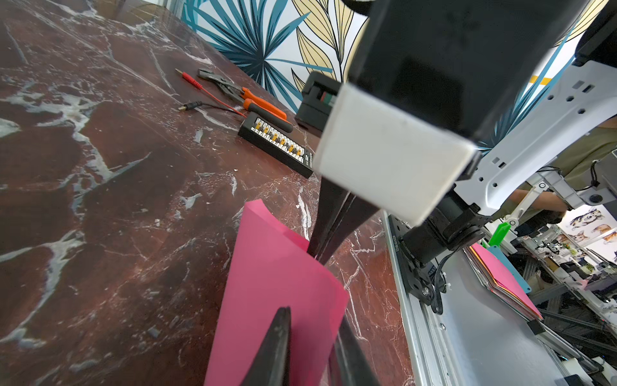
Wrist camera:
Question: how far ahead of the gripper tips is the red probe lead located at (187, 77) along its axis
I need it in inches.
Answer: 13.9

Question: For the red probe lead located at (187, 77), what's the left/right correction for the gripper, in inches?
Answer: left: 8.2

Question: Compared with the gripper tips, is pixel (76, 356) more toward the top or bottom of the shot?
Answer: bottom

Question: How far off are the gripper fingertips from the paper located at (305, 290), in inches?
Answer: 0.4

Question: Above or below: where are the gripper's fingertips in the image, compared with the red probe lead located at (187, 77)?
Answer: below

